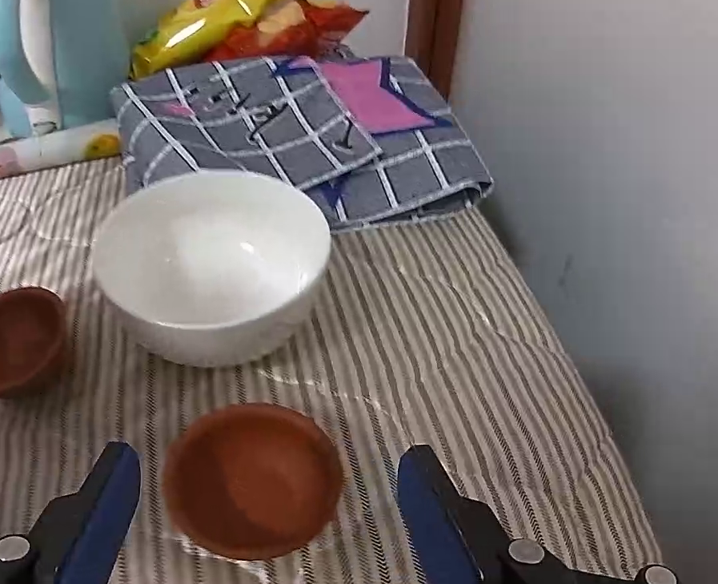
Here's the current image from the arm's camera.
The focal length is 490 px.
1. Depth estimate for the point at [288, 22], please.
~38.2 cm.
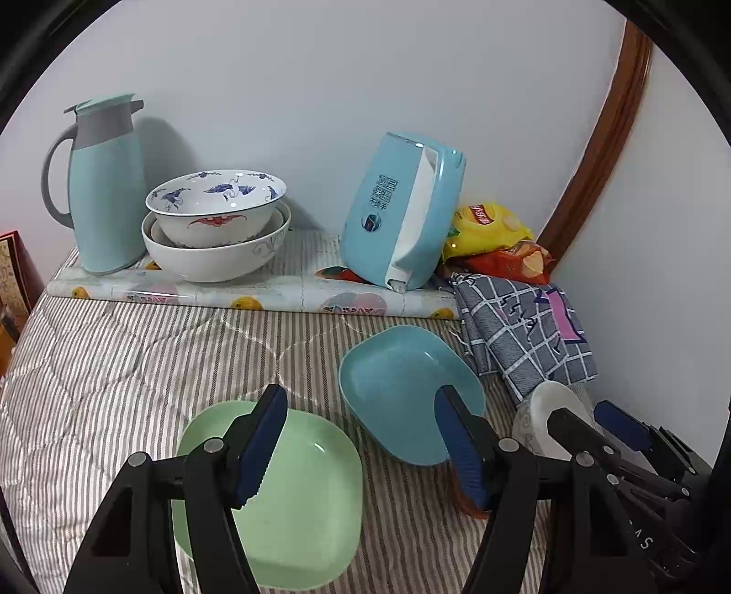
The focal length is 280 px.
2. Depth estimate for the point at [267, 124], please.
~31.9 cm.
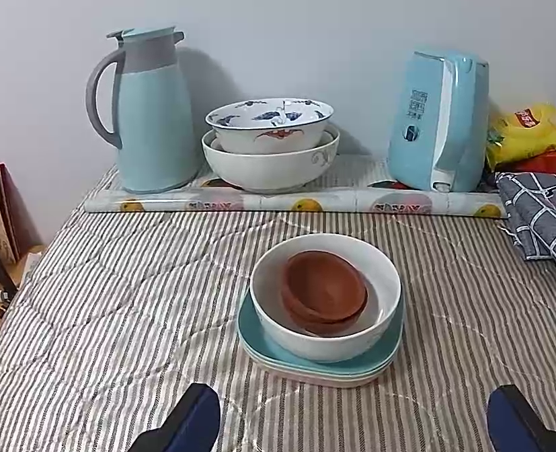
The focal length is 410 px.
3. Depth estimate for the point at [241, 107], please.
~64.3 cm.
